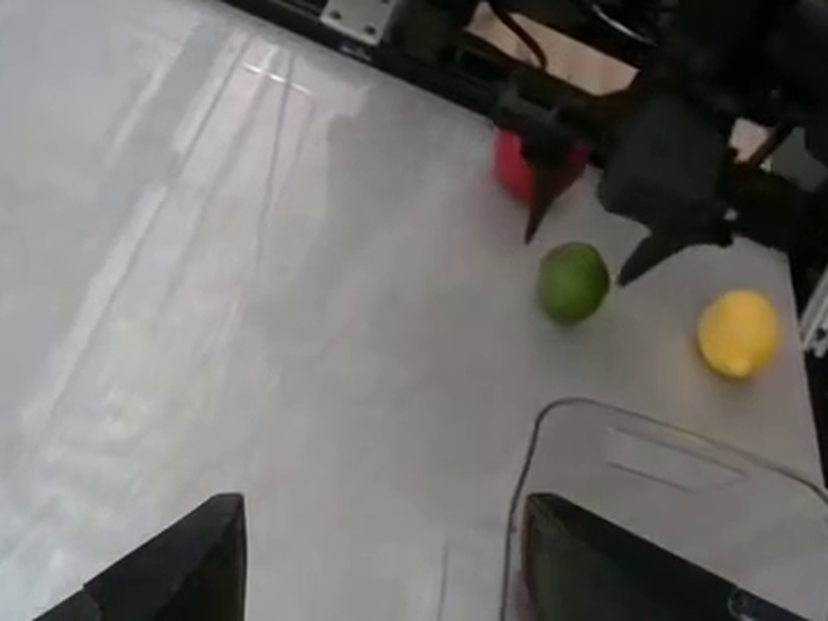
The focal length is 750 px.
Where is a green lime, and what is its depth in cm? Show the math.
Position in the image: (573, 268)
Edges: (556, 251), (588, 315)
Span in pixels = √((588 - 556)² + (315 - 251)²) = 72 px
True span ≈ 4.7 cm
Depth = focal length · true span / span in pixels = 750 · 4.7 / 72 = 49.0 cm
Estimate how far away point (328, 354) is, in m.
0.443
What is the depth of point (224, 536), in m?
0.089
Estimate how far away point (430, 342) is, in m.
0.470
